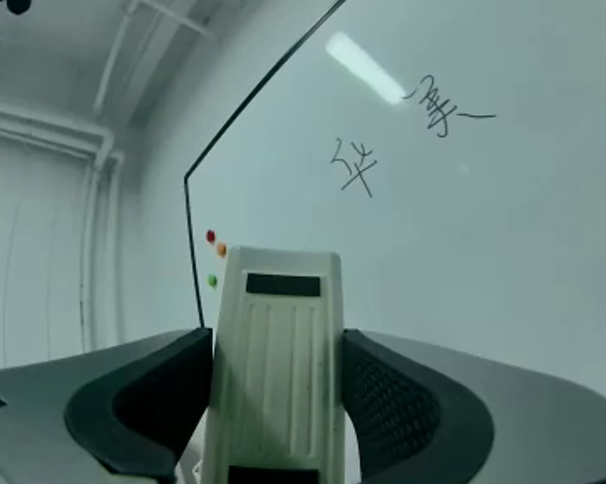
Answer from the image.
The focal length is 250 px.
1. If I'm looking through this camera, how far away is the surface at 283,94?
About 42.0 cm.
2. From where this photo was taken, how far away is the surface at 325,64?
35.5 cm.
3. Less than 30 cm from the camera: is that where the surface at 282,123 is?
No.
